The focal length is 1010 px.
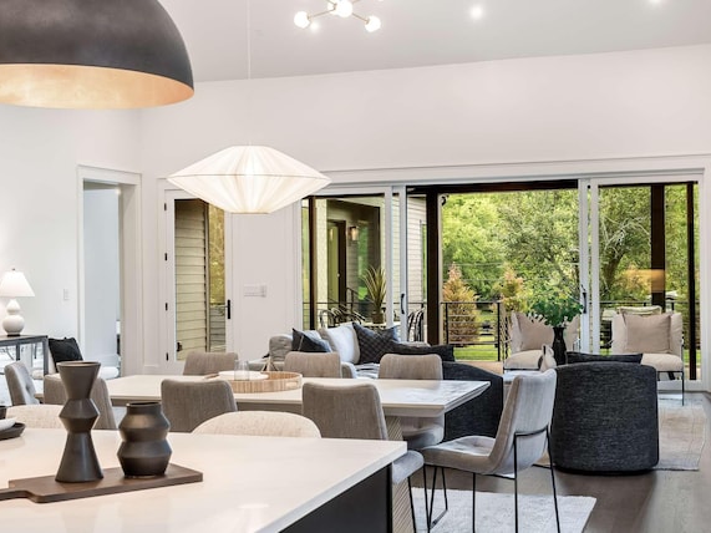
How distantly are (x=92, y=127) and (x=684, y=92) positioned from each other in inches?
238

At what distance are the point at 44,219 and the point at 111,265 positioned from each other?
118 inches

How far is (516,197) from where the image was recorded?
47.0ft

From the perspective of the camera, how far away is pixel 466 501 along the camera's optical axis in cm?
549

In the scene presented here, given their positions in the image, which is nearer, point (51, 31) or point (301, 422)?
point (51, 31)

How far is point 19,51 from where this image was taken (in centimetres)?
210

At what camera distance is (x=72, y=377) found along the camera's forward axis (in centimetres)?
217

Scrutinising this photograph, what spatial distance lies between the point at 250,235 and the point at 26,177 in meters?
2.68

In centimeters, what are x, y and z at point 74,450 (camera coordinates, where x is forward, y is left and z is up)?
(215, 60, -39)

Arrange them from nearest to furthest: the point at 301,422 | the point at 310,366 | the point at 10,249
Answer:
the point at 301,422 → the point at 310,366 → the point at 10,249

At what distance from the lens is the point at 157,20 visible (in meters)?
2.28

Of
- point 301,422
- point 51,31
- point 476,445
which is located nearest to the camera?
point 51,31

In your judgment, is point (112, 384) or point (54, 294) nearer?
point (112, 384)

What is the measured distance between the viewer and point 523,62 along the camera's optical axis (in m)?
10.3

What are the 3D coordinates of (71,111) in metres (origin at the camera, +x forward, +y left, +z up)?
(10.17, 2.87, 1.57)

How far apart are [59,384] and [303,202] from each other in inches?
264

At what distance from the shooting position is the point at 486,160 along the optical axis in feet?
34.1

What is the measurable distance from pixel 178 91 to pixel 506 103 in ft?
26.5

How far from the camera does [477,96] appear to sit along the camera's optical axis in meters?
10.4

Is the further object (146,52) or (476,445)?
(476,445)

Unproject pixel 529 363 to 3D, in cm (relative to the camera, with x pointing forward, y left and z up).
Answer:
(1031, -178, -99)

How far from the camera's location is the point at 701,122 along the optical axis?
386 inches

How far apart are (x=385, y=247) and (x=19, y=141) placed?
12.9 feet
